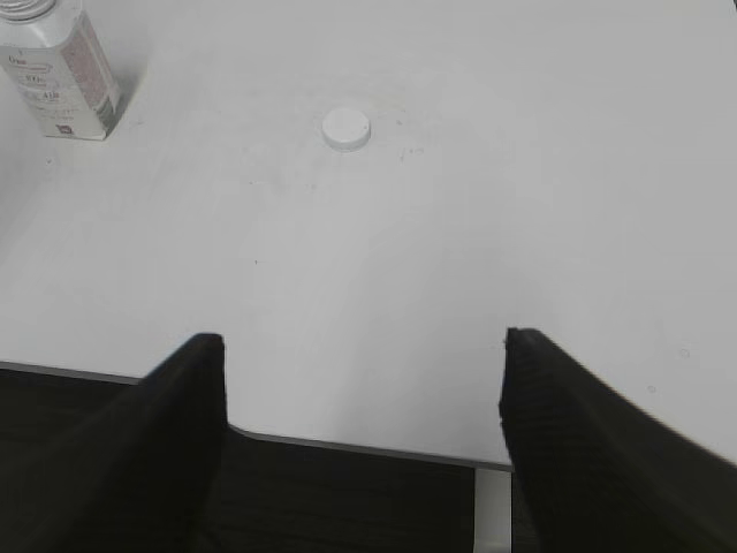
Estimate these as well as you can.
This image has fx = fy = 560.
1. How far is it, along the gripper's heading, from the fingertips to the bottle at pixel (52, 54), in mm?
approx. 320 millimetres
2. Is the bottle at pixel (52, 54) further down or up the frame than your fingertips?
up
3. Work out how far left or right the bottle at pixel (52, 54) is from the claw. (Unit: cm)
20.9 centimetres left
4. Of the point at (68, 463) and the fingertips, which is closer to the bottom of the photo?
the point at (68, 463)
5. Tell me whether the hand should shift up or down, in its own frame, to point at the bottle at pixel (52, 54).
up
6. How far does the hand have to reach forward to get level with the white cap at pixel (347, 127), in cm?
approx. 36.4 centimetres
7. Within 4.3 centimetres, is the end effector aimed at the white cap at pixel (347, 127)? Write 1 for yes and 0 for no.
1
